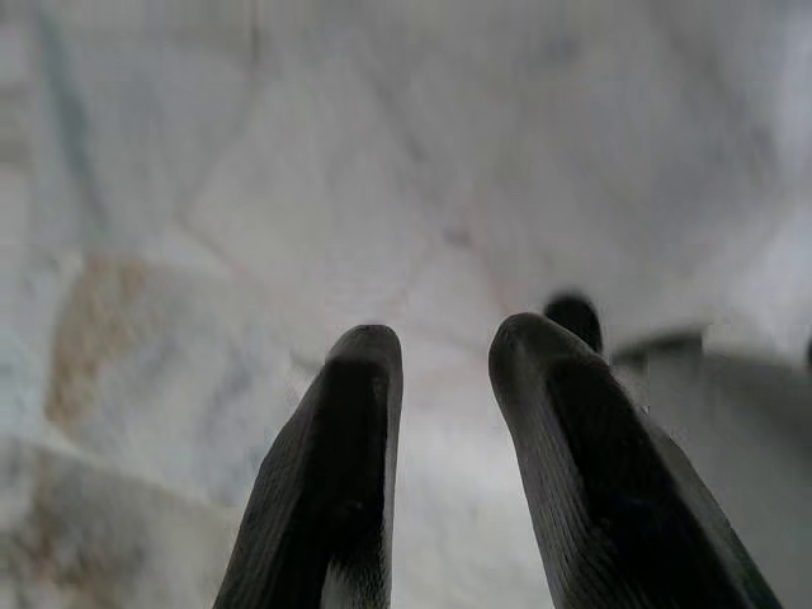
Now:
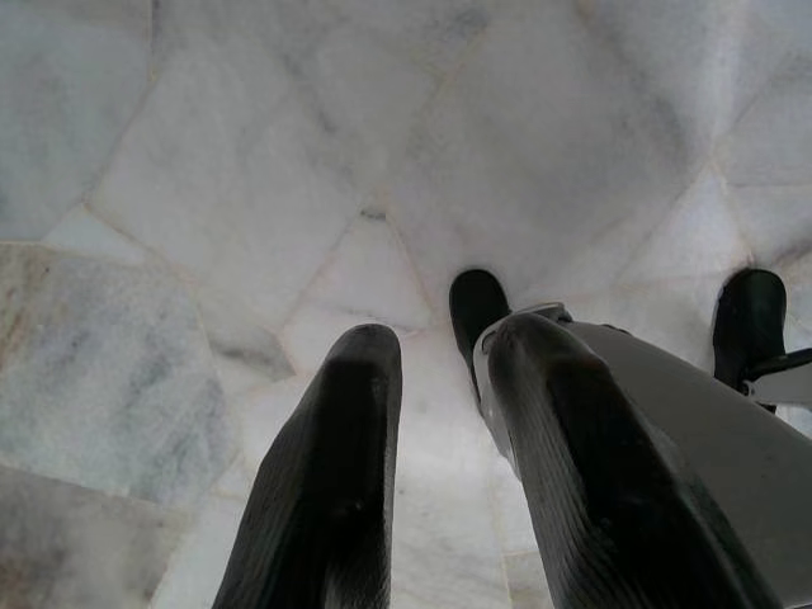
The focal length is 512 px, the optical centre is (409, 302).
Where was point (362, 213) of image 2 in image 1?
[446, 235]
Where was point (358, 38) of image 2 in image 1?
[449, 64]
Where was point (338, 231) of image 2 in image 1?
[422, 252]
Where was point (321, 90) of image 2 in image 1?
[411, 114]
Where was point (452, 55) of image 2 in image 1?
[542, 81]
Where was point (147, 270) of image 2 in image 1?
[235, 285]
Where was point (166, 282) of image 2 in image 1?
[252, 296]
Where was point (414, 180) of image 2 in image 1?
[500, 204]
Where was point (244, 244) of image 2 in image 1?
[329, 262]
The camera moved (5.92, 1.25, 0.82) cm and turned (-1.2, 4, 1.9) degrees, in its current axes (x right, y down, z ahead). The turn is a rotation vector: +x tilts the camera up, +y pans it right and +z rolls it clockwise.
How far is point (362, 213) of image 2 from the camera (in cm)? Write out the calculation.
In image 1: (446, 235)
Lens distortion: small
With the camera's turn undone = (446, 235) rotated by (1.2, -4, -1.9) degrees = (408, 224)
Disparity in x = 408 − 362 = 46 px
Pixels from centre = 408 − 409 = -1 px
Depth = (focal length × move right − pixels from centre × move ahead) / disparity = (512 × 5.92 − (-1) × 0.82) / 46 = (3031.04 − (-0.82)) / 46 = 3031.86 / 46 = 65.9 cm
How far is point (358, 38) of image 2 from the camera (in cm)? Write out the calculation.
In image 1: (449, 64)
Lens distortion: small
With the camera's turn undone = (449, 64) rotated by (1.2, -4, -1.9) degrees = (405, 51)
Disparity in x = 405 − 358 = 47 px
Pixels from centre = 405 − 409 = -4 px
Depth = (focal length × move right − pixels from centre × move ahead) / disparity = (512 × 5.92 − (-4) × 0.82) / 47 = (3031.04 − (-3.28)) / 47 = 3034.32 / 47 = 64.6 cm
